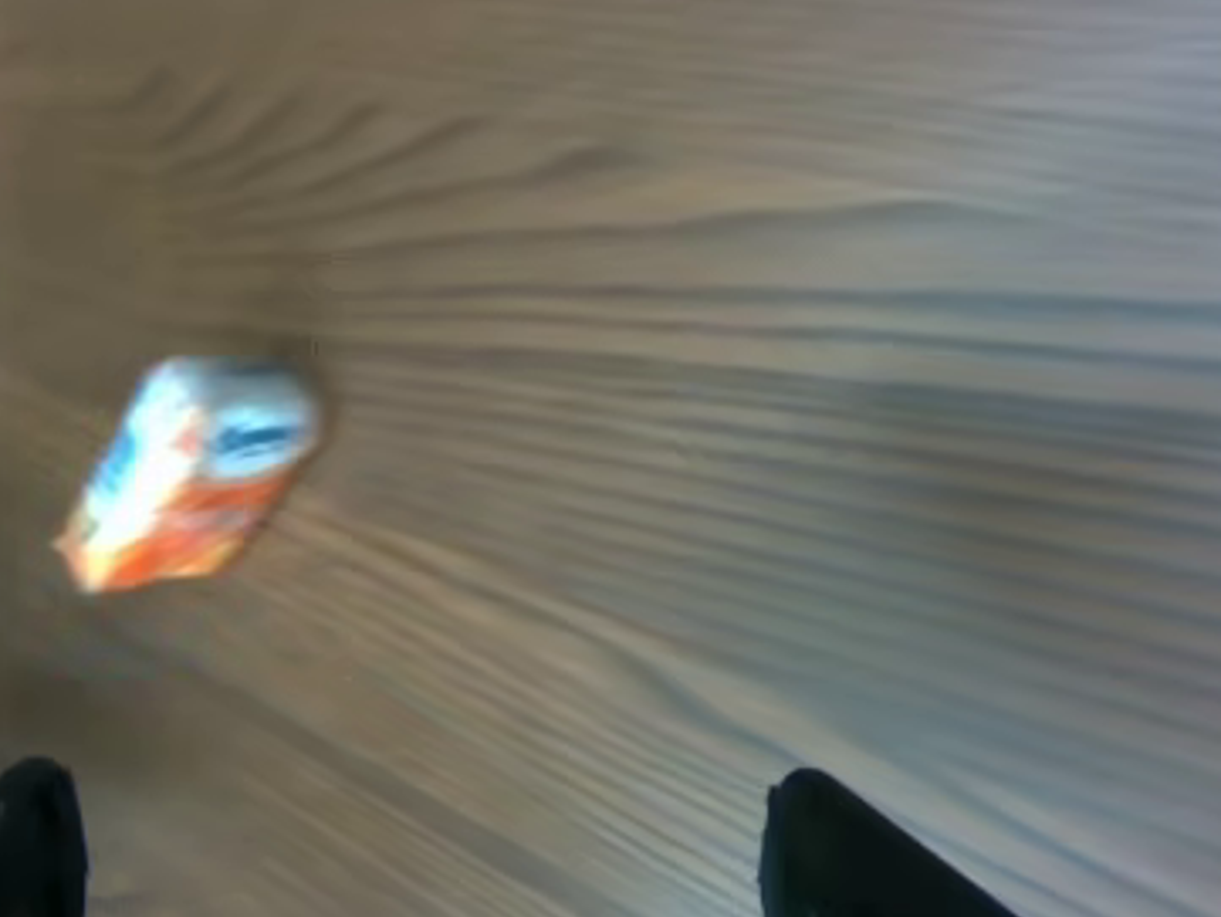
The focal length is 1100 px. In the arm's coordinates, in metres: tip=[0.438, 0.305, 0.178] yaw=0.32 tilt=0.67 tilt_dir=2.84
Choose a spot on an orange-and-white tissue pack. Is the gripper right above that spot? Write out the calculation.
Orange-and-white tissue pack: pixel (214, 438)
Going straight down, the gripper lands at: (889, 535)
Gap right in the image: about -0.171 m
Gap up in the image: about 0.018 m
Image right, in the arm's axes = (cos(yaw), sin(yaw)) = (cos(0.32), sin(0.32)) = (0.949, 0.315)
Image up, in the arm's axes = (-sin(yaw), cos(yaw)) = (-0.315, 0.949)
Move = gap right * image right + gap up * image up = -0.171 * (0.949, 0.315) + 0.018 * (-0.315, 0.949) = (-0.168, -0.037) m
Target = tip + move = (0.438, 0.305) + (-0.168, -0.037) = (0.270, 0.268) m
Length of the move = sqrt((-0.168)^2 + (-0.037)^2) = 0.172 m
Lined up (within 0.02 m)? 0.172 >= 0.02, so no
